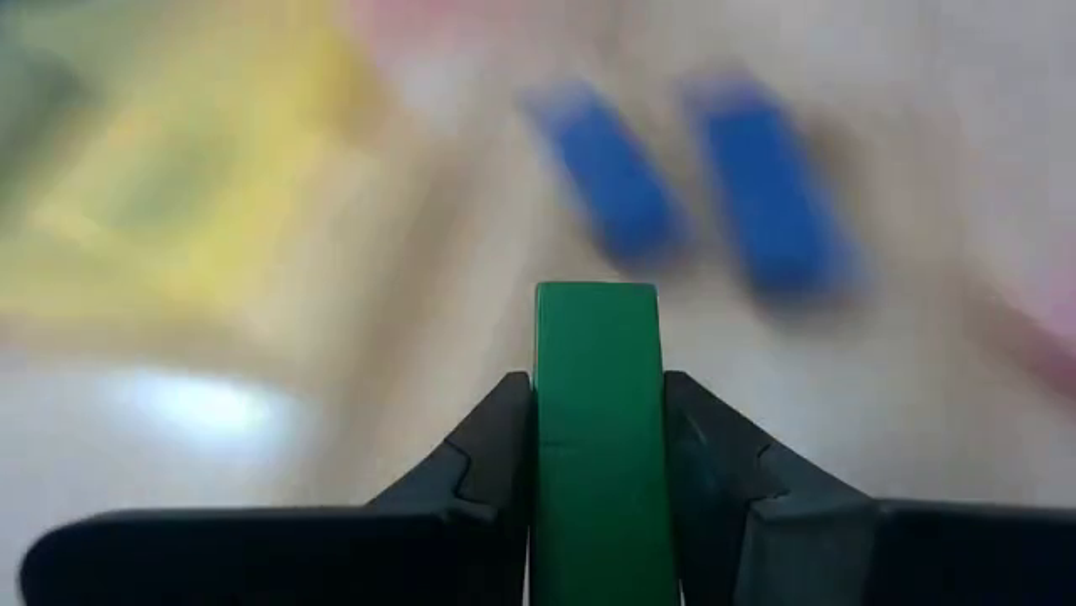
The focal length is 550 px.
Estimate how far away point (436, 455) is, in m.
0.072
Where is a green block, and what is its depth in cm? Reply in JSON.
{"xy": [602, 563], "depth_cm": 8.2}
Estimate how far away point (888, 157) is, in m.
0.163
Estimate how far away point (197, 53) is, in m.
0.326
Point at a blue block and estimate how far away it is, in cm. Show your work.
Pixel: (632, 216)
Opposite edges: (576, 189), (643, 154)
Span in pixels = √((643 - 576)² + (189 - 154)²) = 76 px
Actual span ≈ 2.4 cm
Distance = focal length × actual span / span in pixels = 550 × 2.4 / 76 = 17.4 cm
